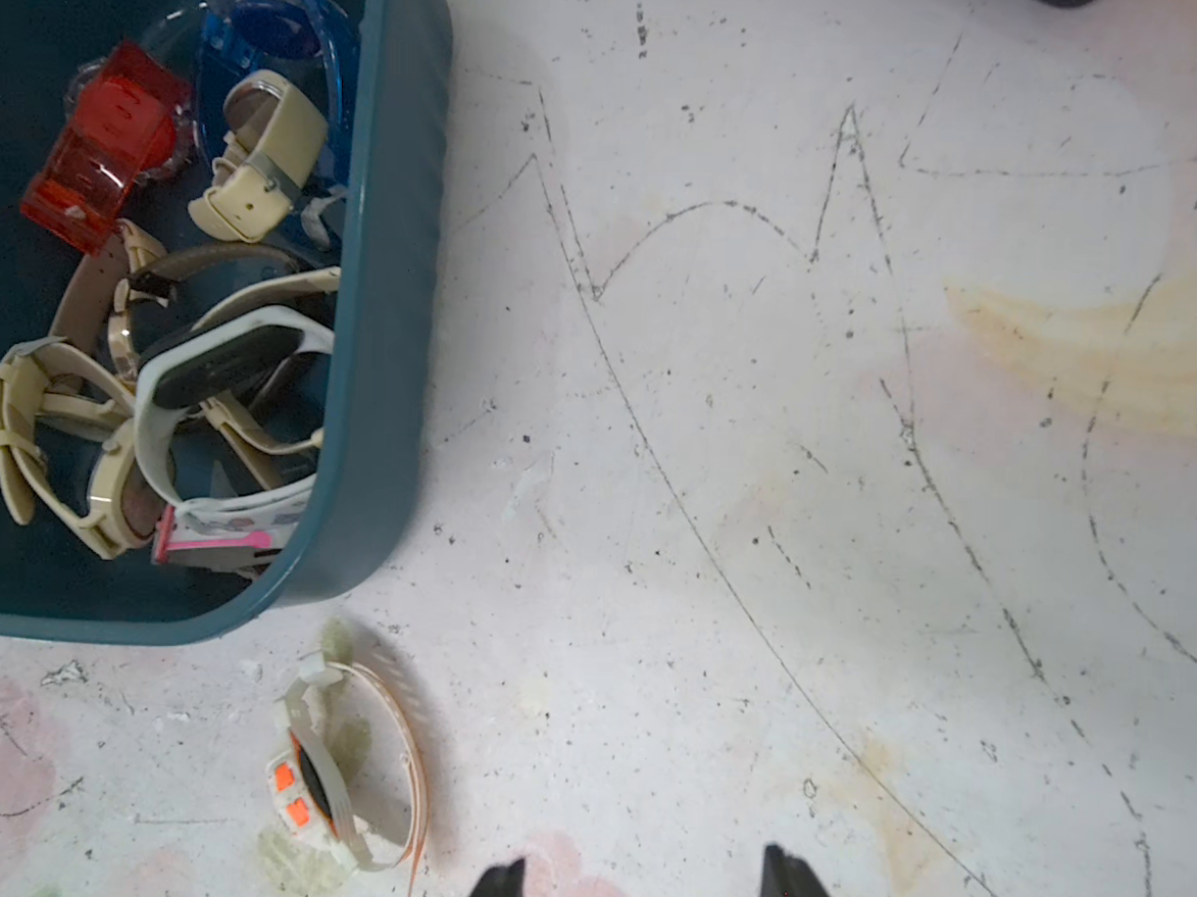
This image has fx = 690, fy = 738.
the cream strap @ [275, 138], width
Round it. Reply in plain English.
The real width of the cream strap @ [275, 138] is roughly 3 centimetres.
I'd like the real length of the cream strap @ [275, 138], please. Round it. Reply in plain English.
The physical length of the cream strap @ [275, 138] comes to roughly 5 centimetres.
